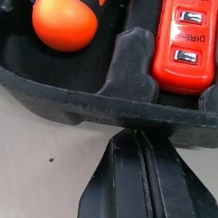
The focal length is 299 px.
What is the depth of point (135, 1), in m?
0.100
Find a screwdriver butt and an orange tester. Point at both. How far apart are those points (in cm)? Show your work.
Screwdriver butt: at (65, 21), depth ≈ 9.3 cm
Orange tester: at (191, 13), depth ≈ 9.2 cm
Difference in the image plane ≈ 3.9 cm
Depth difference = 9.3 - 9.2 = 0.1 cm
Distance = sqrt(difference in the image plane^2 + depth difference^2) = sqrt(3.9^2 + 0.1^2) = 3.9 cm
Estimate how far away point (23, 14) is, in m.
0.103
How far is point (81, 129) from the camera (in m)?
0.107
